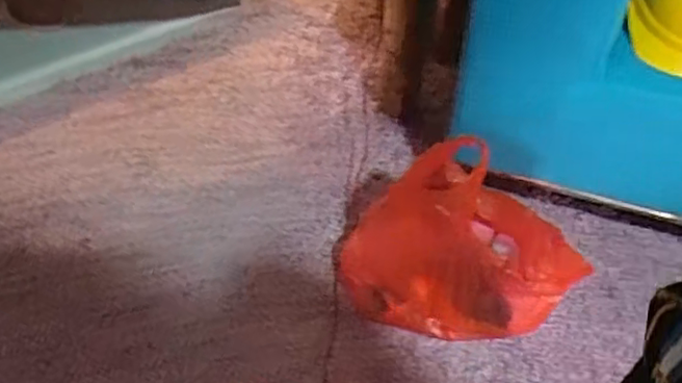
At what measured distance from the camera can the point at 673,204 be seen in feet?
4.254

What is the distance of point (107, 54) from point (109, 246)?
659 millimetres

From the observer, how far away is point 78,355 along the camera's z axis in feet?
4.206

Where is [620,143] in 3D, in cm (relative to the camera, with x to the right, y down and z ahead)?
(51.6, -8.9, 122.2)

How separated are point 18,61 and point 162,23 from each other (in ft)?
1.301

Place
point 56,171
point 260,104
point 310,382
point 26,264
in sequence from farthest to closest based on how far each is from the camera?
point 260,104 → point 56,171 → point 26,264 → point 310,382

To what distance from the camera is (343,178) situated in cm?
151.7

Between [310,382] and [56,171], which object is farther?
[56,171]

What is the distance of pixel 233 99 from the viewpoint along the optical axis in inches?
66.89

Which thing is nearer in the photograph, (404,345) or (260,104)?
(404,345)

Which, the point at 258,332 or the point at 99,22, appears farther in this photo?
the point at 99,22

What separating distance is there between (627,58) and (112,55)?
1.329 m

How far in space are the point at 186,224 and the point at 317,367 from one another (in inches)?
17.33

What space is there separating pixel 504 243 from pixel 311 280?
40.0cm

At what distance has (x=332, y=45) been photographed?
5.979 ft

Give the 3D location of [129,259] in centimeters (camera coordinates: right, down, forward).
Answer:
(-44.9, 14.5, 140.3)

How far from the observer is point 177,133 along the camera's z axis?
1628 millimetres

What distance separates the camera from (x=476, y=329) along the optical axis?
1.266 metres

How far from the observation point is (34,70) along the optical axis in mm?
1805

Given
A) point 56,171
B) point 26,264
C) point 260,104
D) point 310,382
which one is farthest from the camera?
point 260,104

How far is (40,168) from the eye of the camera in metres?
1.533

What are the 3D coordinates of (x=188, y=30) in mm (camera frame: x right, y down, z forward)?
(-422, -445, 1829)

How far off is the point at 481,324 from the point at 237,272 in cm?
51.1
